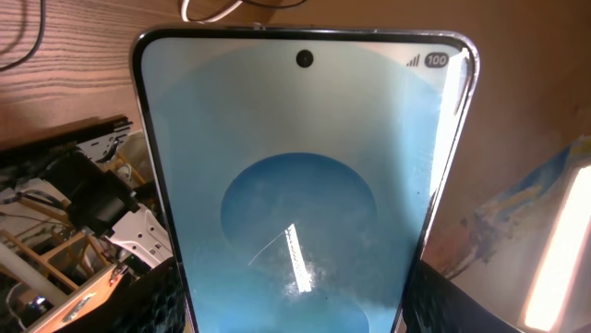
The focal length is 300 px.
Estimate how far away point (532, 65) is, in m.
0.666
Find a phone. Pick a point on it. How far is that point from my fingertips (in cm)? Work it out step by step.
Where the fingertips would meet: pixel (293, 273), depth: about 9.5 cm
Phone: pixel (302, 120), depth: about 6.4 cm
Forward = object depth - fingertip depth = 6.4 - 9.5 = -3.1 cm
Right of the fingertips: about 0.2 cm
Down from the fingertips: about -4.4 cm
Distance = sqrt(forward^2 + right^2 + down^2) = sqrt((-3.1)^2 + 0.2^2 + (-4.4)^2) = 5.4 cm
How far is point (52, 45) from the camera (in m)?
0.335
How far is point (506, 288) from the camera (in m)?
2.008
